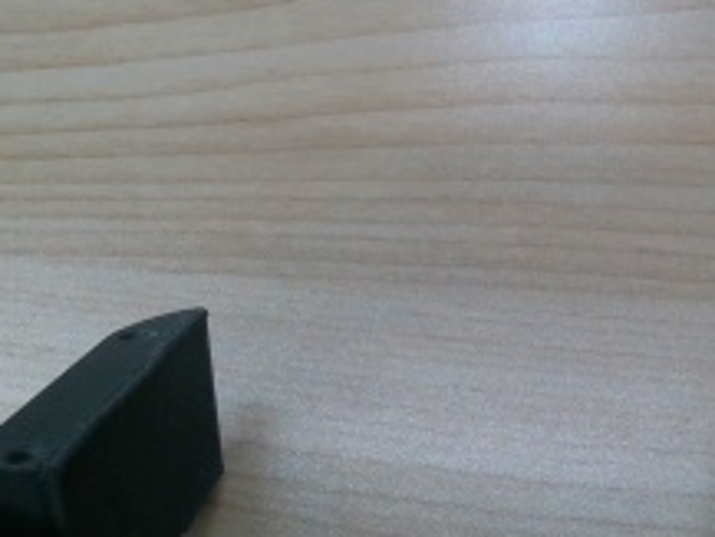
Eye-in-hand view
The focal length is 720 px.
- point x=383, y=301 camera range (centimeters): 11.6
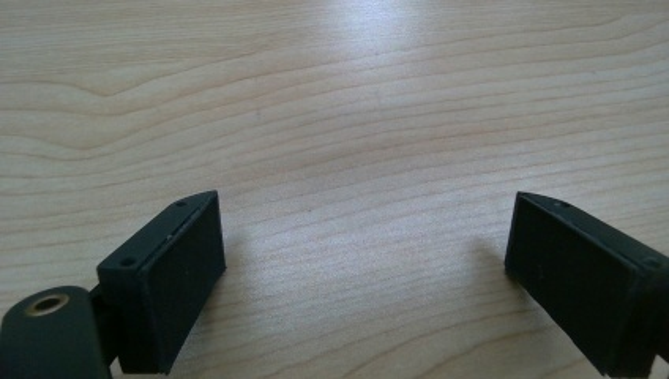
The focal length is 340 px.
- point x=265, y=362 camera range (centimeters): 8.8
